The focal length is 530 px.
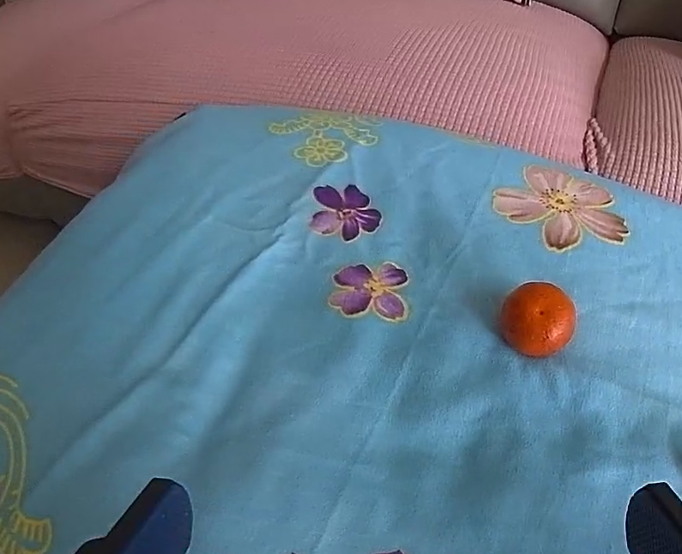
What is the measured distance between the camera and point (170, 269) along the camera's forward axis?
0.894ft

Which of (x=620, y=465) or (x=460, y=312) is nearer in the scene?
(x=620, y=465)

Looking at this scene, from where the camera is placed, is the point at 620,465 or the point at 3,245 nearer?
the point at 620,465

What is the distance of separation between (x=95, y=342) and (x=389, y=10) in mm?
525

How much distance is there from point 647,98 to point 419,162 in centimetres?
33.1

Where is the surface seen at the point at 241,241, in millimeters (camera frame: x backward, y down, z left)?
(-288, -20, 55)

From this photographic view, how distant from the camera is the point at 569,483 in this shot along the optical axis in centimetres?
18.7

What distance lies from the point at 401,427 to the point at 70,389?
0.499ft

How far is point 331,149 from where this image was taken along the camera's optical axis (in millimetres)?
348

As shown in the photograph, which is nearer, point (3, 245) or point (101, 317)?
point (101, 317)

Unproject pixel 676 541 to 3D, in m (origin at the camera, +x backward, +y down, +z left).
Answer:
(-0.074, 0.048, -0.061)

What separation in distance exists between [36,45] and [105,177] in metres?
0.35

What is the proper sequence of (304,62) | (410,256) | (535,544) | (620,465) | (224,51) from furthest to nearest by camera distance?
1. (224,51)
2. (304,62)
3. (410,256)
4. (620,465)
5. (535,544)

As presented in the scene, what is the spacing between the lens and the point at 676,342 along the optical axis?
232 mm

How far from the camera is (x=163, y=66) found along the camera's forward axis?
542 millimetres

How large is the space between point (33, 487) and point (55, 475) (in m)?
0.01

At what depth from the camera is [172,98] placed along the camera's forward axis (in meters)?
0.51

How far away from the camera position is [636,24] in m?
0.70

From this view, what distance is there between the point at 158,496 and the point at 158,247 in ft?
0.69

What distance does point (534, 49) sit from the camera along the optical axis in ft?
1.75

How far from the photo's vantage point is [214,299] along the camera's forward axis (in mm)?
259

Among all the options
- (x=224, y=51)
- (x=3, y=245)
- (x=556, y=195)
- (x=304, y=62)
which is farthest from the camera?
(x=3, y=245)

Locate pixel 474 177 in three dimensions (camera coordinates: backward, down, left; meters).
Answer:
(-0.326, -0.065, -0.084)
